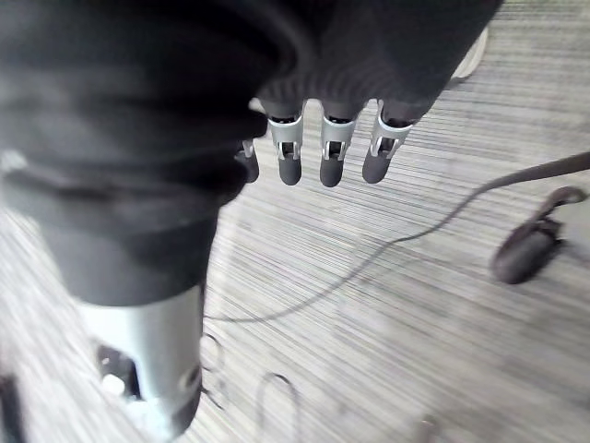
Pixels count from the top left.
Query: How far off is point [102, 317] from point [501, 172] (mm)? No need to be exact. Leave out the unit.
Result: 645
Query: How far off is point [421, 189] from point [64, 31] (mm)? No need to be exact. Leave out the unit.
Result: 642
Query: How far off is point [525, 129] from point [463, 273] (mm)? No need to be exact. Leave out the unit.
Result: 283
